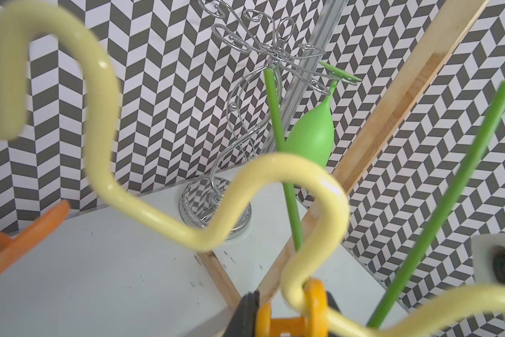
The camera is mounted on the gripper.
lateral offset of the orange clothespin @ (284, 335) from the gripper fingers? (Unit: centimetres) 0.3 to the right
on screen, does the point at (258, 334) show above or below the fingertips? below
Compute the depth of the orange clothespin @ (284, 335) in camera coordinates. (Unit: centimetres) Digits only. 8.0
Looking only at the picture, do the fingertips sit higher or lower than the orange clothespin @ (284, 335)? higher
